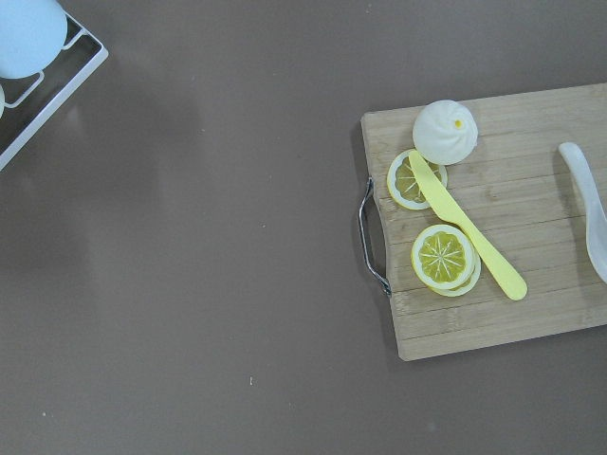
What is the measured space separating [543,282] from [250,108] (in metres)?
0.33

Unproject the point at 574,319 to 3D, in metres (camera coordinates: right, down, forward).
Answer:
(0.259, 0.086, 0.421)

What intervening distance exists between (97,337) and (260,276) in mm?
157

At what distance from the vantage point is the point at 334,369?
414 mm

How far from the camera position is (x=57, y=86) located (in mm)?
410

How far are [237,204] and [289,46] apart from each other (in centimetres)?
16.5

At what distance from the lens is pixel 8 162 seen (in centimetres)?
40.5

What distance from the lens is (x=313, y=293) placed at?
1.371ft

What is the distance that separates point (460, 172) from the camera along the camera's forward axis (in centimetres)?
42.5

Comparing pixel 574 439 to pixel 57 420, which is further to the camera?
pixel 574 439

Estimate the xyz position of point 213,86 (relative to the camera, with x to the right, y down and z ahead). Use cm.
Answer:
(-8.7, -13.9, 42.7)

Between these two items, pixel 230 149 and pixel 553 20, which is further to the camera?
pixel 553 20

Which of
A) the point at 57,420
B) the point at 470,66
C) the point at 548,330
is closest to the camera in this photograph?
the point at 57,420

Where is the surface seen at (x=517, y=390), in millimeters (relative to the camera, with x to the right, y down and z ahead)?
(206, 154, 425)

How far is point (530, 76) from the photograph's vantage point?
454 mm

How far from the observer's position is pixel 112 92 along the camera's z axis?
419 millimetres

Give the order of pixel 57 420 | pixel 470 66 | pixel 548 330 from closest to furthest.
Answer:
pixel 57 420 → pixel 548 330 → pixel 470 66

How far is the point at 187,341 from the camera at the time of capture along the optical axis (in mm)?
406

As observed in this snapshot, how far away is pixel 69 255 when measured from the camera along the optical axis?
15.91 inches

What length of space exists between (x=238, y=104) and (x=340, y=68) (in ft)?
0.35

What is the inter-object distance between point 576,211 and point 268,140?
1.013ft

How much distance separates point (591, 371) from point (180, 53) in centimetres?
50.8
